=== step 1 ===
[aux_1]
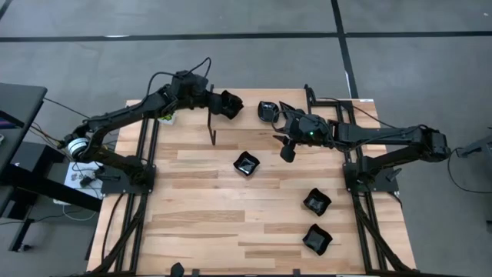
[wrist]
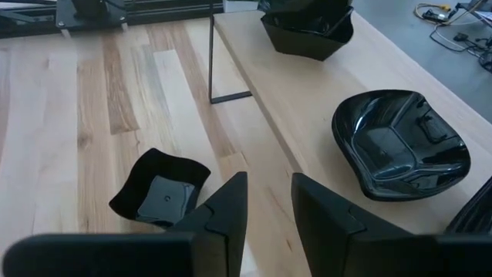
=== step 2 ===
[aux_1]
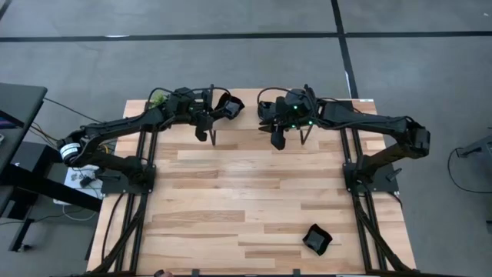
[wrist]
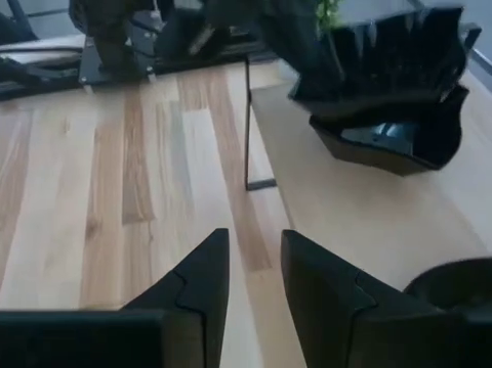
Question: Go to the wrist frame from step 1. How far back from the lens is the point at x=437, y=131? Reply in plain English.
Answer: Around 17.5 centimeters.

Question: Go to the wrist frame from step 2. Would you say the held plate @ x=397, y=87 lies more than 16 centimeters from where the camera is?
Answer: yes

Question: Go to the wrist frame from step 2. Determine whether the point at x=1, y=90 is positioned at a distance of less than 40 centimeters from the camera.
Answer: no

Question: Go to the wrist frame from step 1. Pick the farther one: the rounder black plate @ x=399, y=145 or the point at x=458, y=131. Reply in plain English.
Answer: The point at x=458, y=131 is the more distant one.

